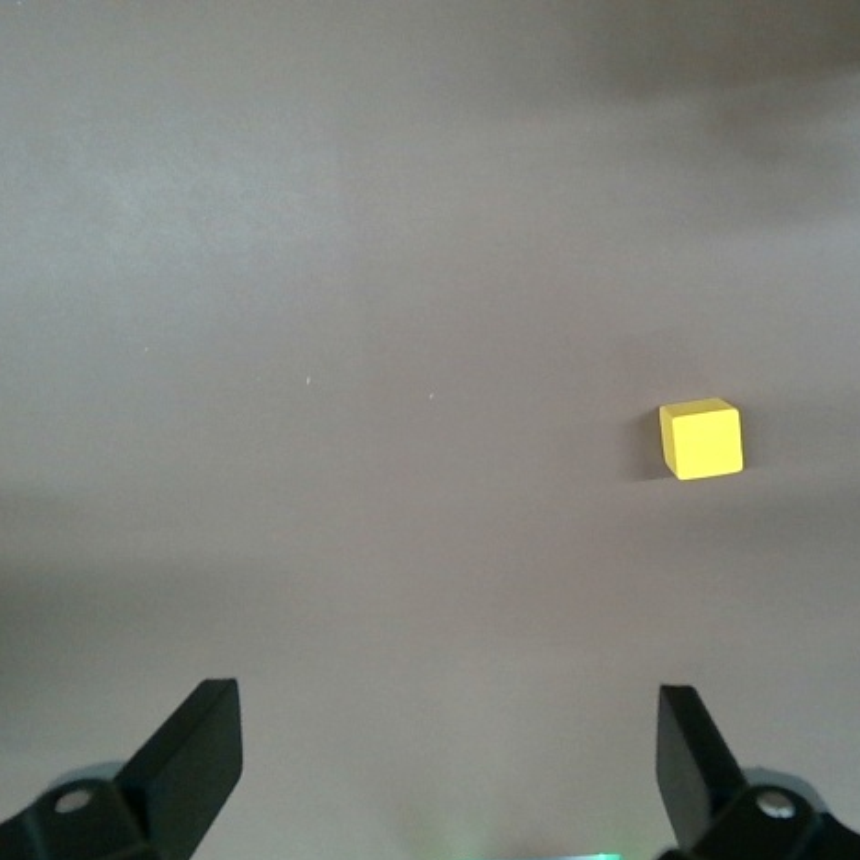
sideways move to the block ... Right: 161 mm.
the block depth (from camera) ... 528 mm.
gripper-frame vertical shift to the block ... Up: 20 mm.
